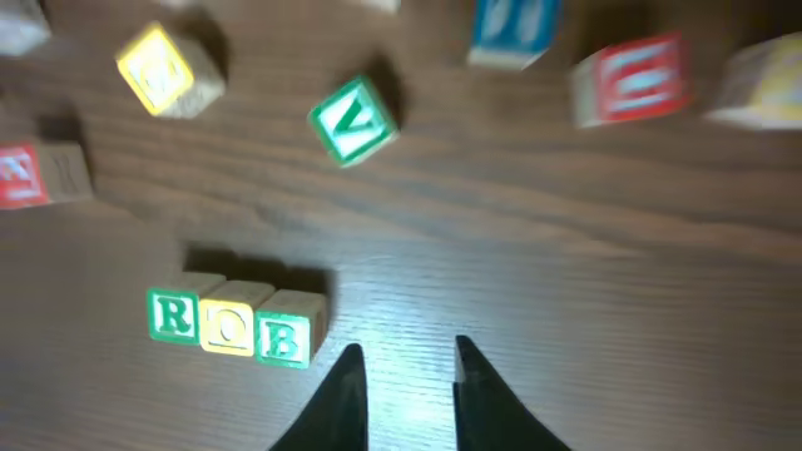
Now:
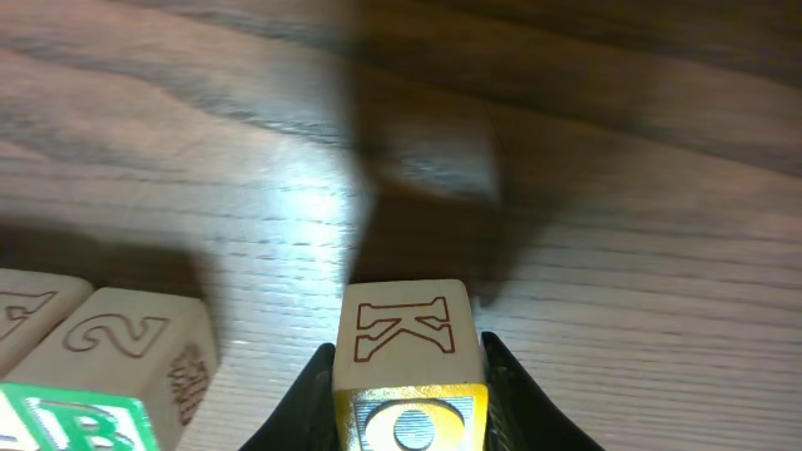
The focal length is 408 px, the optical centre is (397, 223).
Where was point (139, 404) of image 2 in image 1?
[308, 321]
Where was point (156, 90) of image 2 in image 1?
[327, 201]
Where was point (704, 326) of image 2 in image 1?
[561, 304]
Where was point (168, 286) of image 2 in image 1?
[311, 288]
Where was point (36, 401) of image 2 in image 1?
[265, 321]
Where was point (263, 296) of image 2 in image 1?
[354, 292]
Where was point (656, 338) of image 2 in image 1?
[540, 313]
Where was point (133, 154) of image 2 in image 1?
[312, 225]
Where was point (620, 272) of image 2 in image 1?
[513, 275]
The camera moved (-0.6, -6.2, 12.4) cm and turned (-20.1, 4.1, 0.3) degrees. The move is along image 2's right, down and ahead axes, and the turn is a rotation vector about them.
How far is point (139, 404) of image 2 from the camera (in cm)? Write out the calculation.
Same point in image 1: (308, 321)
Lens distortion: small
Without the rotation = (308, 321) rotated by (20.1, -4.1, -0.3) degrees = (279, 177)
Disparity in y = 177 - 404 = -227 px
Pixels from centre = 177 - 223 = -46 px
Depth = (focal length * move down - pixels from centre * move ahead) / disparity = (408 * (-6.2) - (-46) * 12.4) / (-227) = (-2529.6 - (-570.4)) / (-227) = -1959.2 / (-227) = 8.6 cm
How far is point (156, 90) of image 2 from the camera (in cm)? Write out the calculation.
Same point in image 1: (327, 201)
Lens distortion: small
Without the rotation = (327, 201) rotated by (20.1, -4.1, -0.3) degrees = (288, 47)
Disparity in x = 288 - 156 = 132 px
Pixels from centre = 288 - 397 = -109 px
Depth = (focal length * move right - pixels from centre * move ahead) / disparity = (408 * (-0.6) - (-109) * 12.4) / 132 = (-244.8 - (-1351.6)) / 132 = 1106.8 / 132 = 8.4 cm
